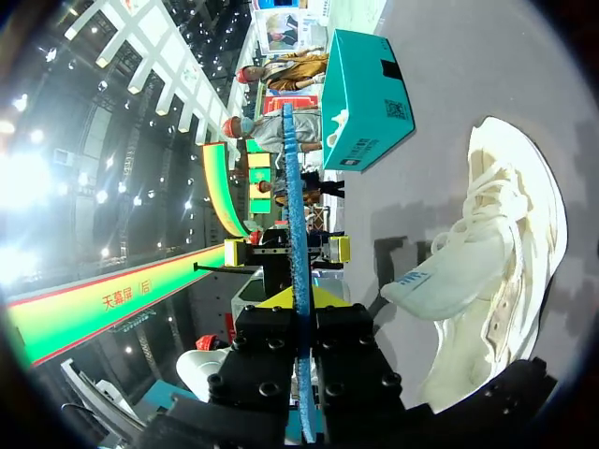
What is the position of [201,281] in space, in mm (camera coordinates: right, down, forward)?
(-3868, 2516, 6537)

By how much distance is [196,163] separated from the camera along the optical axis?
639.9 cm

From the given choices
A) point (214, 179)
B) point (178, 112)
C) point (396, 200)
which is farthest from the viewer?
point (214, 179)

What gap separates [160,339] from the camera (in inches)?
158.64

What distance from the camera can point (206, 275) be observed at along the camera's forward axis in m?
6.662

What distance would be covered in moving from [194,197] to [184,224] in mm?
1065

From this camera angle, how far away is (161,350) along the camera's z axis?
12.802ft

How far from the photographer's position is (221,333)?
611.6 cm

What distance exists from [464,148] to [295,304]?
28.4 centimetres

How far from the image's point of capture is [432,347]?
22.5 centimetres

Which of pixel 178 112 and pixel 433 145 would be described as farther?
pixel 178 112

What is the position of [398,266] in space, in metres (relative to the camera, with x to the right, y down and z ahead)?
(0.215, 0.117, 0.404)

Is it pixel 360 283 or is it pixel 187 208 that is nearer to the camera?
pixel 360 283

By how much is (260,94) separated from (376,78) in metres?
9.032

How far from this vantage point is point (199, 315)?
608.8cm

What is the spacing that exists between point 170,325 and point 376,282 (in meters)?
7.009

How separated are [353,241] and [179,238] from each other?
6.623 metres

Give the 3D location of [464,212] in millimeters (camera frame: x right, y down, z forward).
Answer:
(134, -2, 125)

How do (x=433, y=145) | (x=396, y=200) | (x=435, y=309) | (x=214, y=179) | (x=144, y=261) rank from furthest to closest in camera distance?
(x=214, y=179) → (x=144, y=261) → (x=396, y=200) → (x=433, y=145) → (x=435, y=309)

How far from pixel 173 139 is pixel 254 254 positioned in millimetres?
6893

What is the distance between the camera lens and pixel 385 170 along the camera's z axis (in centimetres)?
47.9

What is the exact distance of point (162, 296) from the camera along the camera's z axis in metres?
4.371

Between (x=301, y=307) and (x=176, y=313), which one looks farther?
(x=176, y=313)
